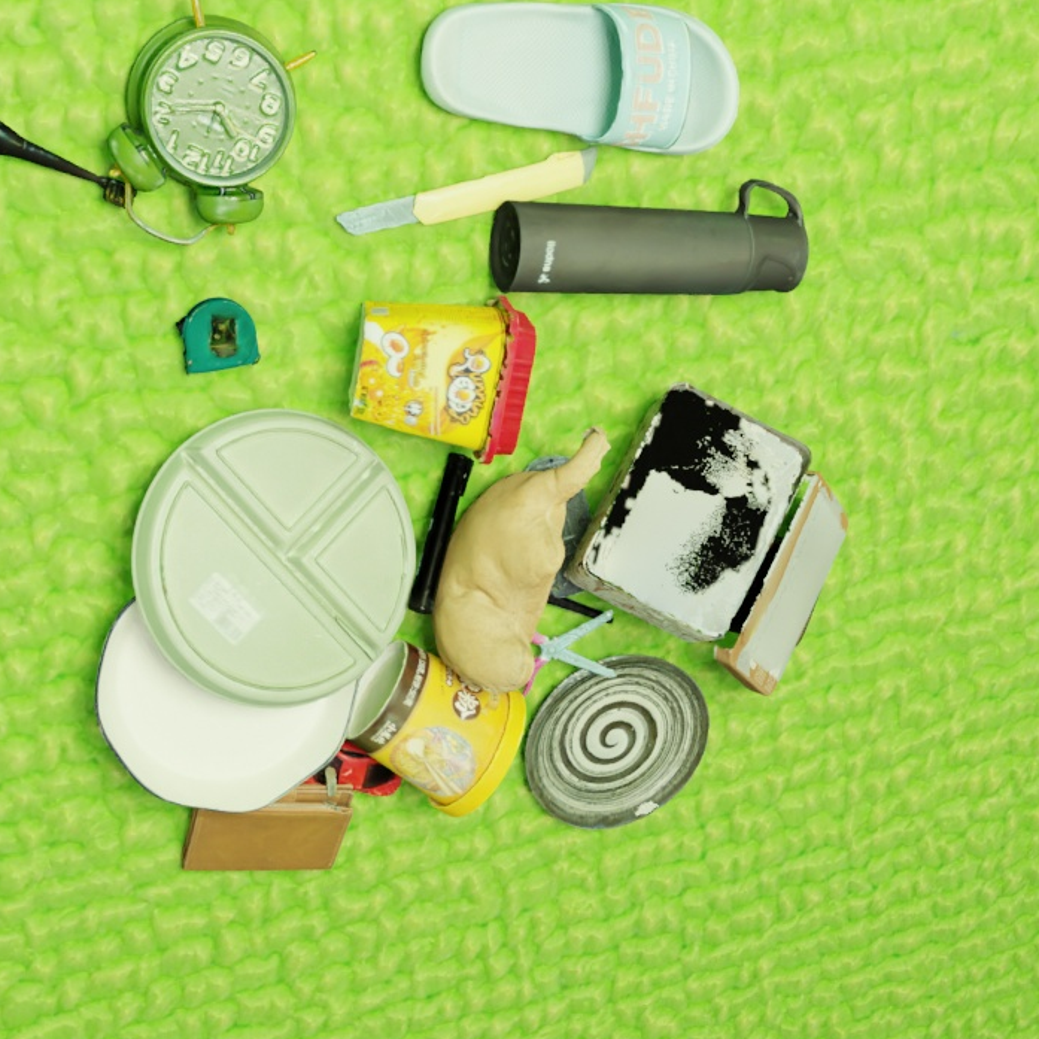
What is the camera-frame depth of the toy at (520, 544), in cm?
106.4
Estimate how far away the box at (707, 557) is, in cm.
111.7
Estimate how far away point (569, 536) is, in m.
1.11
